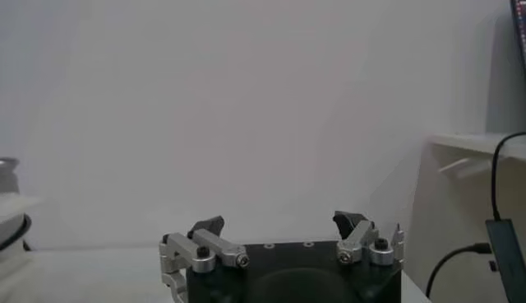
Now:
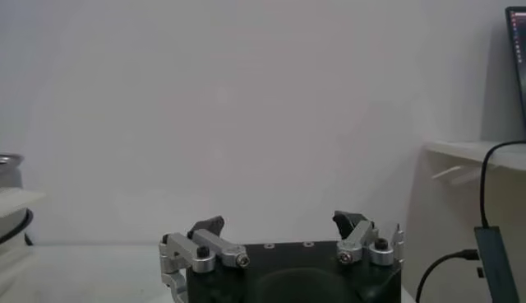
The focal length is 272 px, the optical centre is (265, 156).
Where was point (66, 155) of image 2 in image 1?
[64, 158]
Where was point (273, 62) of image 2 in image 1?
[273, 58]
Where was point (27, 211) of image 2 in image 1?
[25, 217]
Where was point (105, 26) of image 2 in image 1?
[101, 25]
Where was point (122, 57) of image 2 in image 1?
[118, 56]
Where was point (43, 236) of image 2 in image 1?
[43, 241]
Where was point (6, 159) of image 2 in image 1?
[1, 163]
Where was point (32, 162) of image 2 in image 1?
[29, 166]
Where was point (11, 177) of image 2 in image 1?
[8, 181]
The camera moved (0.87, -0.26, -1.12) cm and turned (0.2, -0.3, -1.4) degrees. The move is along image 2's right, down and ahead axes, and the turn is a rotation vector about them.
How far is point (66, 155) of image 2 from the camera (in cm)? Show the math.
In image 1: (64, 158)
Lens distortion: small
Corrected for the turn = (64, 158) rotated by (-0.2, 0.3, 1.4) degrees = (66, 154)
Disparity in y = 154 - 155 = -1 px, too small to triangulate
Estimated depth ≈ 57.3 cm
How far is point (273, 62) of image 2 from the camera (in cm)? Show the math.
In image 1: (273, 58)
Lens distortion: small
Corrected for the turn = (273, 58) rotated by (-0.2, 0.3, 1.4) degrees = (277, 59)
Disparity in x = 277 - 273 = 4 px, too small to triangulate
Estimated depth ≈ 55.2 cm
